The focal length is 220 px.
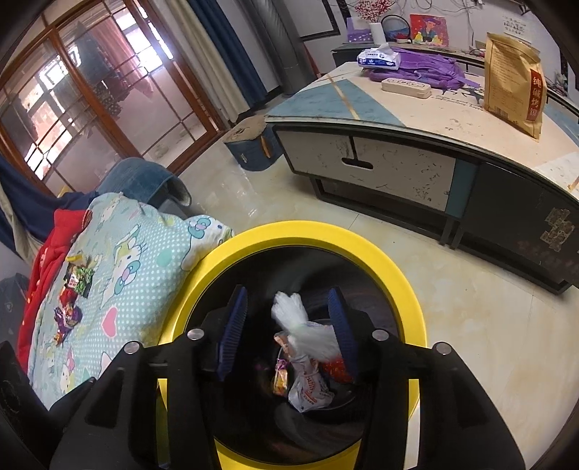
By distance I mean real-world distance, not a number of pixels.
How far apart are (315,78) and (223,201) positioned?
5.472 feet

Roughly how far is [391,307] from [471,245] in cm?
66.7

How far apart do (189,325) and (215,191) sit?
1224mm

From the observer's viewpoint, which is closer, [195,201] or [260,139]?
[260,139]

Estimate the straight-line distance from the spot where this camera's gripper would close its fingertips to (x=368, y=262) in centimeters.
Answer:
9.1

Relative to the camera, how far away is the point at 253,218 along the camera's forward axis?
1062mm

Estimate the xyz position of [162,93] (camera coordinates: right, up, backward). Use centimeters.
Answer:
(-111.9, 129.0, -143.8)

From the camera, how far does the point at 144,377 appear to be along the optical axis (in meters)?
0.053

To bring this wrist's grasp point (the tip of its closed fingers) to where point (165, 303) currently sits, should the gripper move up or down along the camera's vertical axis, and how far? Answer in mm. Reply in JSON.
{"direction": "down", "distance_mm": 34}

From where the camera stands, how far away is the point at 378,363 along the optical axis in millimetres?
64

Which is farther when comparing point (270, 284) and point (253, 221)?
point (253, 221)

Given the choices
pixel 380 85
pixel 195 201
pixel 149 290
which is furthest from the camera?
pixel 195 201

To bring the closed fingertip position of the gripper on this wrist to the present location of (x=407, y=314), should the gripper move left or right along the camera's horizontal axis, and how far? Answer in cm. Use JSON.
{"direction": "right", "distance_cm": 9.1}

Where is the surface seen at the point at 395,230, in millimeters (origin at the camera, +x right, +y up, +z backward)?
(392, 25, -746)

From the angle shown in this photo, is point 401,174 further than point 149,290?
Yes

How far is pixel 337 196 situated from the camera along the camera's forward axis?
35.59 inches

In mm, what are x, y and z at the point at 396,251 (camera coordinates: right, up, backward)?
(375, -49, -703)

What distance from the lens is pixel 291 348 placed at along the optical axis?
29.1 centimetres

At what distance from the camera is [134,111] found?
132.5cm

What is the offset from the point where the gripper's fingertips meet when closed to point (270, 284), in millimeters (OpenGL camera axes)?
(-25, -27, -167)

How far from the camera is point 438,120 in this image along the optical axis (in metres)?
0.383

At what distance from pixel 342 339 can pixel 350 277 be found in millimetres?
140

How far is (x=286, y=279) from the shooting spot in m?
0.289

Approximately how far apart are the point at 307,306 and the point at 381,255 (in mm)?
165

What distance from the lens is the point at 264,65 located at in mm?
1753

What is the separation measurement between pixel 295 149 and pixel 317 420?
0.774 meters

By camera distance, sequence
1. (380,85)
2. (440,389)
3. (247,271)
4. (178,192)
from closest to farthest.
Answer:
(440,389), (247,271), (380,85), (178,192)
